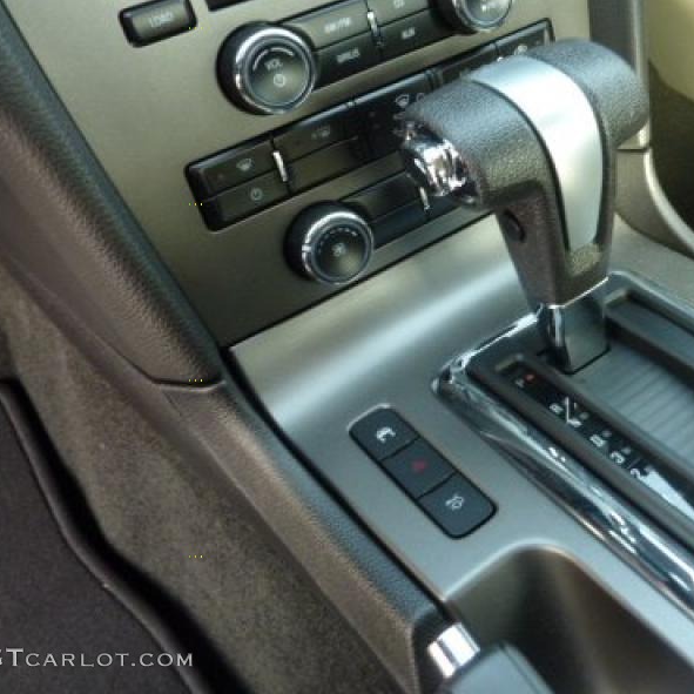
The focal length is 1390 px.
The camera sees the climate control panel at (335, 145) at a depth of 614 mm.
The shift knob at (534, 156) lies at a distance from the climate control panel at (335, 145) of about 117 mm.
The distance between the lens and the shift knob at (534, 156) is 539 mm.
